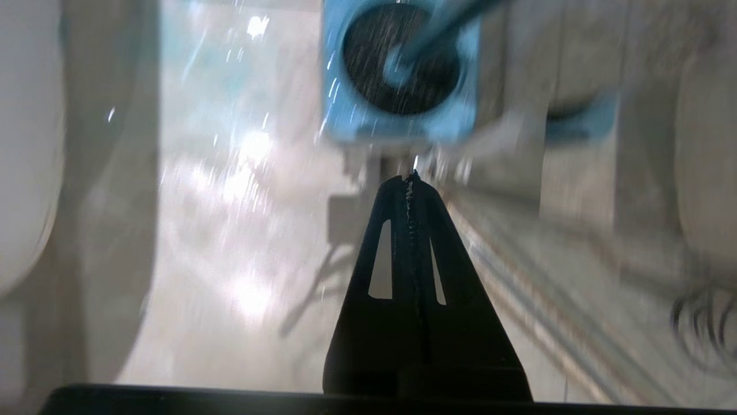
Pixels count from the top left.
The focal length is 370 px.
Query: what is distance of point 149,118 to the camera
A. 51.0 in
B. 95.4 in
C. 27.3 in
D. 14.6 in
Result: D
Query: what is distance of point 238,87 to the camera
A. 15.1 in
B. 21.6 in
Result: A
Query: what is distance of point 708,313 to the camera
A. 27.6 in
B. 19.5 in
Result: B
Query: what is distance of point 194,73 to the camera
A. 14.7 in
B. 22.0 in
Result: A
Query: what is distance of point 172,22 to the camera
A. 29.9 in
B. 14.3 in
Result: B
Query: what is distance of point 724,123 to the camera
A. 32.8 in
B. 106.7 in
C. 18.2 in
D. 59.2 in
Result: C
